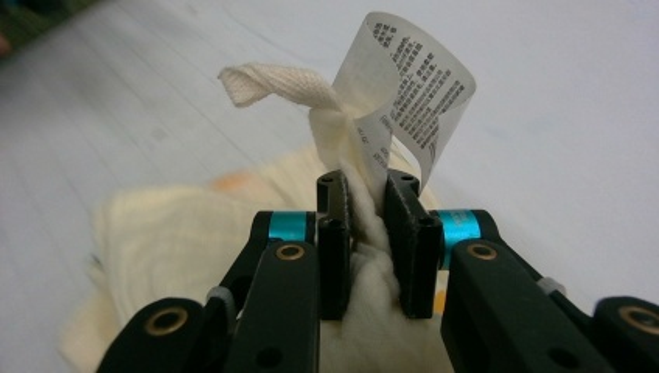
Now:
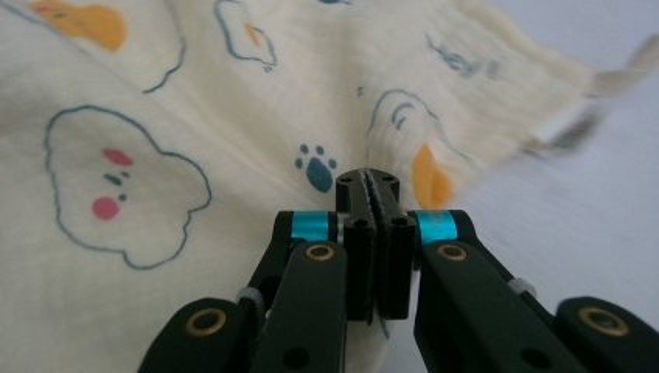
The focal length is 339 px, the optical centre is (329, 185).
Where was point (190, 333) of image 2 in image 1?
on the gripper
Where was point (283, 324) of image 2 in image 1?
on the gripper
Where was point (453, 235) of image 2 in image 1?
on the gripper
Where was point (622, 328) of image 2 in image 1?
on the gripper
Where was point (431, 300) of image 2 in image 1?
on the gripper
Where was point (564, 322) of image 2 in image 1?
on the gripper
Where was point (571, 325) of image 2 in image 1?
on the gripper
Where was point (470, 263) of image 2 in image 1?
on the gripper
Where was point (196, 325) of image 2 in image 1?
on the gripper
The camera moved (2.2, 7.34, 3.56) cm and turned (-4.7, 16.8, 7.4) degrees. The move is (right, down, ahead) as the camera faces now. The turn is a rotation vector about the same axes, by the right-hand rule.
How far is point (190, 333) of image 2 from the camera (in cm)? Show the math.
Match in image 1: it moves with the camera, so can't triangulate
Estimated depth ≈ 5.2 cm
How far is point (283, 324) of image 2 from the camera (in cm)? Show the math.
Match in image 1: it moves with the camera, so can't triangulate
Estimated depth ≈ 5.1 cm
